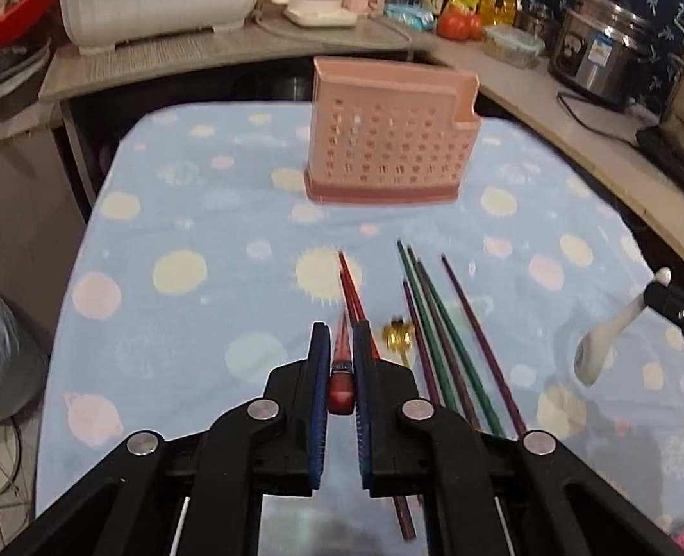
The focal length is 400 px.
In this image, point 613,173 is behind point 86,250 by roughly 8.2 inches.
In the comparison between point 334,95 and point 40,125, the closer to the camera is point 334,95.
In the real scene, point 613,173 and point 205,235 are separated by 24.8 inches, point to point.
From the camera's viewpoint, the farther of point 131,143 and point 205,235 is point 131,143.
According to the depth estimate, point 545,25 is 34.6 inches from the camera.
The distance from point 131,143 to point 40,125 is 10.5 inches.
